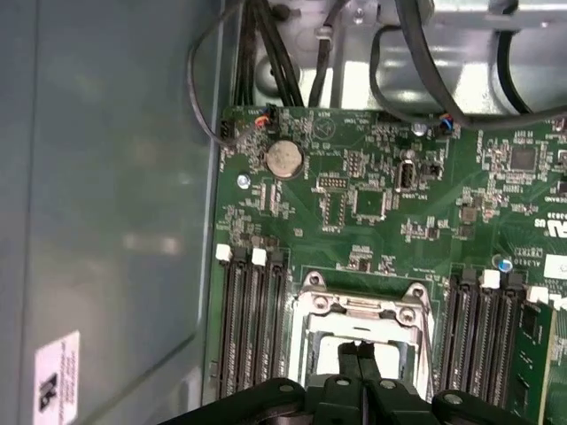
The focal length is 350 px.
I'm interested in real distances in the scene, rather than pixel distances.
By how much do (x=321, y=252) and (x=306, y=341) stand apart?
0.170 ft

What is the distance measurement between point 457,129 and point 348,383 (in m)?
0.139

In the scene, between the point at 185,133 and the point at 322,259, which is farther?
the point at 322,259

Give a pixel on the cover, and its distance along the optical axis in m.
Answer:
[359,306], 0.189 m

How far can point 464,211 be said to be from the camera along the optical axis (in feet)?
0.590

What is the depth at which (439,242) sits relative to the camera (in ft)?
0.607

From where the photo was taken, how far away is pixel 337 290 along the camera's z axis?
0.641ft

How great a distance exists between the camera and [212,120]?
0.652 feet

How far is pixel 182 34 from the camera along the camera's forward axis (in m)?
0.160

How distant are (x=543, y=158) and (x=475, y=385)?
121 millimetres

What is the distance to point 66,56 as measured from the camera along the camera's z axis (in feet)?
0.320

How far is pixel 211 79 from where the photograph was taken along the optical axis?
193 millimetres

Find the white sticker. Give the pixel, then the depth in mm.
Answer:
[56, 383], 105 mm

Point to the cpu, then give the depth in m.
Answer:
(330, 359), 0.191 m

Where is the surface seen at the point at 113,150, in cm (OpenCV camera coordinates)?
(-5.8, -2.4, 12.2)

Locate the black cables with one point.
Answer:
(274, 64)

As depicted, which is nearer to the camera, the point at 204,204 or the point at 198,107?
the point at 198,107

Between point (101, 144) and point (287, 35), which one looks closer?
point (101, 144)

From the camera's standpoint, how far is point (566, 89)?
18.2 centimetres

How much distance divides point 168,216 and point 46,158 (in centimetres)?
7.2

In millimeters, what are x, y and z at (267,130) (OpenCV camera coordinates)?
(-8, -51, 201)
